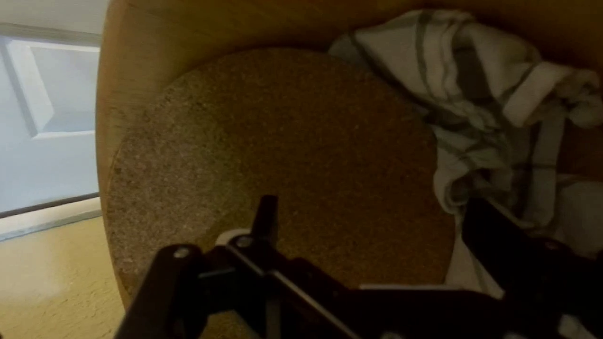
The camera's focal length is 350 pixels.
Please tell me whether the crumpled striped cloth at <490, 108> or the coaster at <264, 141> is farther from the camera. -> Farther: the coaster
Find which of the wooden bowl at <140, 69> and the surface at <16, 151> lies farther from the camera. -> Farther: the surface at <16, 151>
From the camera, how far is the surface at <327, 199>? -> The depth is 18.7 cm.
